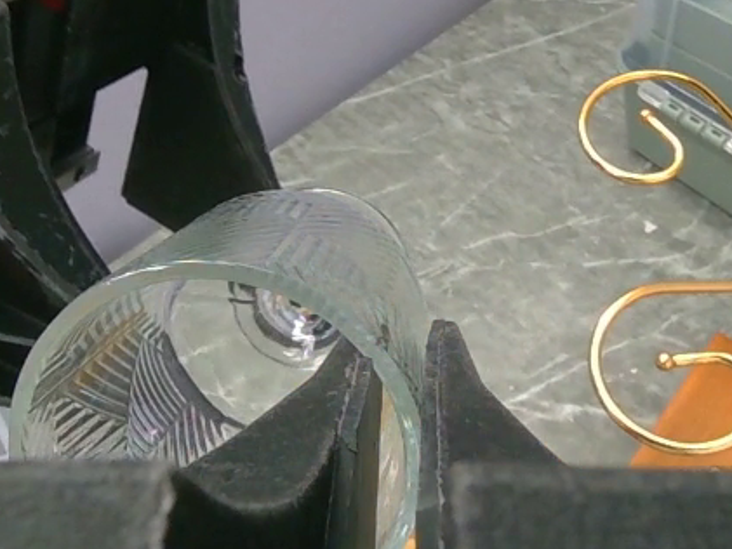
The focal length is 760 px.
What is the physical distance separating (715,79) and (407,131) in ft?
1.01

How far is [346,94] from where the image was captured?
81.4 cm

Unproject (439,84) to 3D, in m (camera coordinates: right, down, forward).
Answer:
(0.077, -0.197, 0.769)

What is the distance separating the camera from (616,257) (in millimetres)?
625

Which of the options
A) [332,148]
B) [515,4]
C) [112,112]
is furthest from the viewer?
[515,4]

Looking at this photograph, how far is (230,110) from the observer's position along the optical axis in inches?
9.27

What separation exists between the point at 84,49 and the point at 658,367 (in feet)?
1.59

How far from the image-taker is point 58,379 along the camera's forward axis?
0.14 meters

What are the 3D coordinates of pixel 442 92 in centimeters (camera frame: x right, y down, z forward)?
(7.9, -18.7, 76.3)

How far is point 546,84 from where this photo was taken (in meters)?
0.74

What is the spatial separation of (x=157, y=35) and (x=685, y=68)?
1.445 feet

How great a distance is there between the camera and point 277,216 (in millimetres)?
153

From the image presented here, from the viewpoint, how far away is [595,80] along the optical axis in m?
0.73

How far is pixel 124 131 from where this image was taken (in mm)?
676

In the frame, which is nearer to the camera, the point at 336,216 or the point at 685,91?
the point at 336,216

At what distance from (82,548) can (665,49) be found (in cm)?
59.5

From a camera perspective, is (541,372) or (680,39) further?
(541,372)

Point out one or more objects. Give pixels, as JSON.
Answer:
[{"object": "clear ribbed wine glass", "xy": [209, 330]}]
